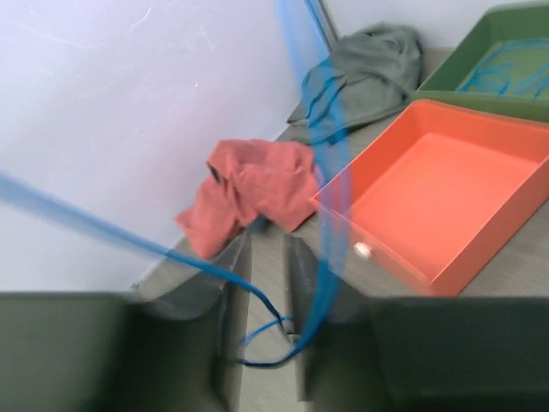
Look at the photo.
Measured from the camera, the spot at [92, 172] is 585 mm away.
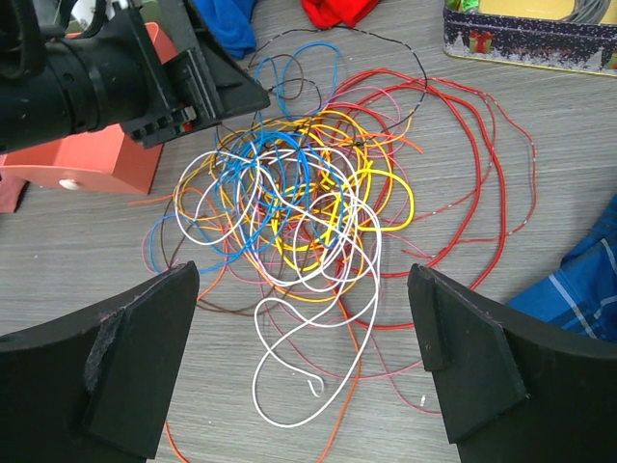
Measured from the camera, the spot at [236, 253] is 382 mm away.
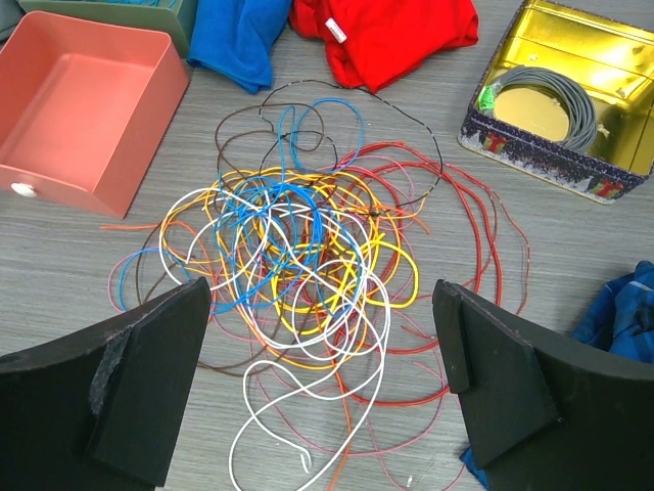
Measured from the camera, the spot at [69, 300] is 385 mm away.
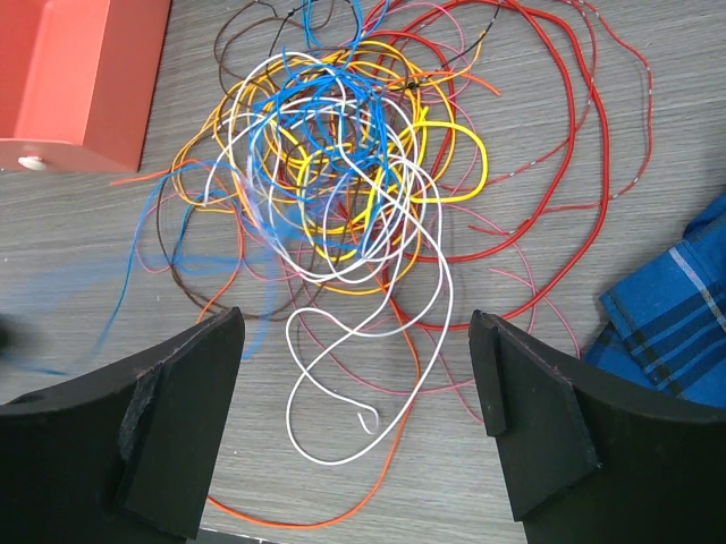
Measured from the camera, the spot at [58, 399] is 72 mm away.
